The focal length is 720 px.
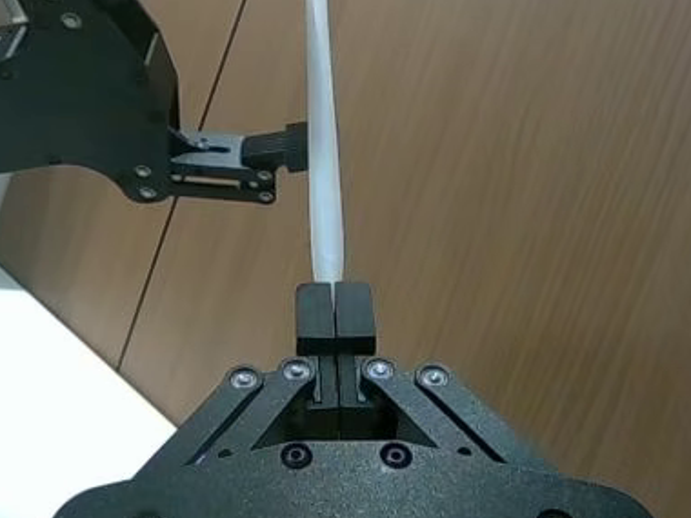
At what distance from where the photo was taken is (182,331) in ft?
2.792

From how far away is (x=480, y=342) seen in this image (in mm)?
585

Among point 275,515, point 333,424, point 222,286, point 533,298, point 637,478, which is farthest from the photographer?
point 222,286

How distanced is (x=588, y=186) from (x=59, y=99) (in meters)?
0.413

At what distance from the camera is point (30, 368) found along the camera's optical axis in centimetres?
78.3

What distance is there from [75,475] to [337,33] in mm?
487

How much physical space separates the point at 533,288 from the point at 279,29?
0.431 metres

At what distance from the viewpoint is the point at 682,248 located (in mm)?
494

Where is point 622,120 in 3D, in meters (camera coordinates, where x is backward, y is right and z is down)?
(-0.524, 0.199, -0.100)

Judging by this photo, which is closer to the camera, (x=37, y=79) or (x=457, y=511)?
(x=457, y=511)

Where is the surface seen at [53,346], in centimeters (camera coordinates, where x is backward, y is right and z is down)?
(-88.4, -36.8, 11.0)

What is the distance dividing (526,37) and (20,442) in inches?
21.70

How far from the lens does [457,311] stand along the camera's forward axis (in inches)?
23.66

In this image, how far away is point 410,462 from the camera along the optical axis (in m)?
0.125

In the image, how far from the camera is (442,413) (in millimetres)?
151

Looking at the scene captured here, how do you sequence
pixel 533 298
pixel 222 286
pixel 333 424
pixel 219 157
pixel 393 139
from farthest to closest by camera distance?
pixel 222 286 → pixel 393 139 → pixel 533 298 → pixel 219 157 → pixel 333 424

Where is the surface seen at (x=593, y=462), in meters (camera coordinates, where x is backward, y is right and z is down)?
(-0.520, 0.170, 0.139)

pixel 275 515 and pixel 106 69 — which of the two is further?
pixel 106 69

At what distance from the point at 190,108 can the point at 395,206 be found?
0.391 metres

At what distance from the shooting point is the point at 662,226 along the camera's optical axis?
0.503m

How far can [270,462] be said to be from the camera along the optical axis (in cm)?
12.3

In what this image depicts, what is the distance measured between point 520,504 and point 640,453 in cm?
43.1

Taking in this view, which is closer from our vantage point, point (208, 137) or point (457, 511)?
point (457, 511)
